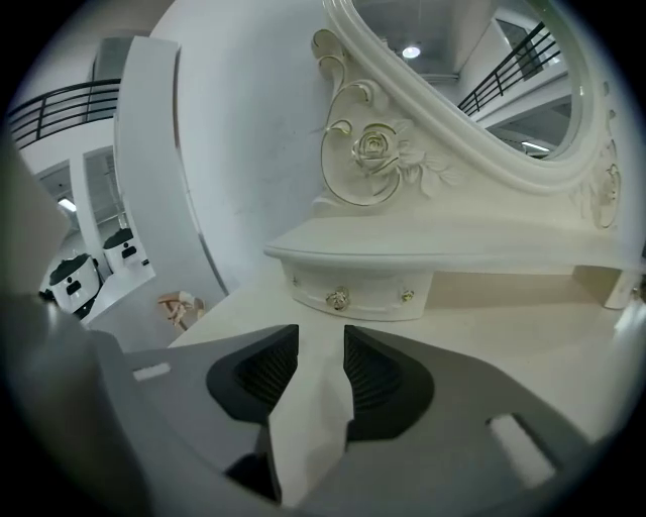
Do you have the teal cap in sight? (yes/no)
No
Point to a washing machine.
No washing machine in this image
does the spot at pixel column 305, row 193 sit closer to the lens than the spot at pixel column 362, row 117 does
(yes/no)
No
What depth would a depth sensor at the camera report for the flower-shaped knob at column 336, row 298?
Around 17.5 centimetres
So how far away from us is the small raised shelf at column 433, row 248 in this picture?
Around 11.5 centimetres
